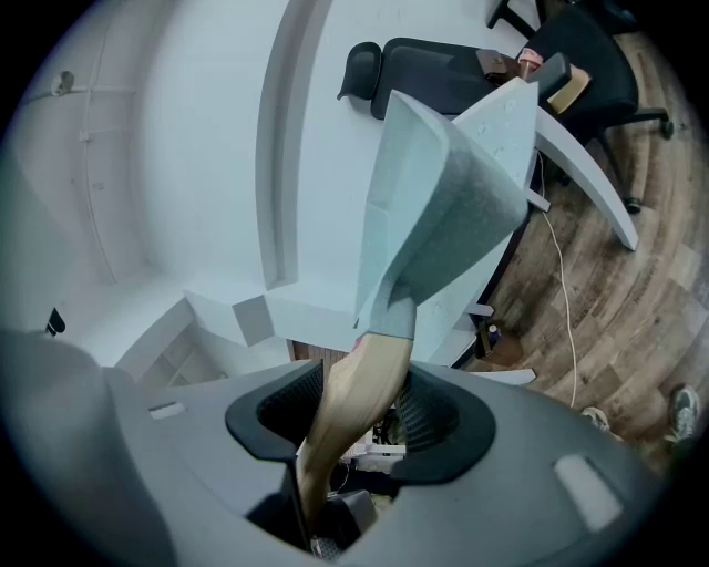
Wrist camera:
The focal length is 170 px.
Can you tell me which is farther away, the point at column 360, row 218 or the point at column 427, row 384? point at column 360, row 218
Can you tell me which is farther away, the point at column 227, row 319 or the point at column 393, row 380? point at column 227, row 319
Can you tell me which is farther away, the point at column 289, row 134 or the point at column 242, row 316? point at column 242, row 316
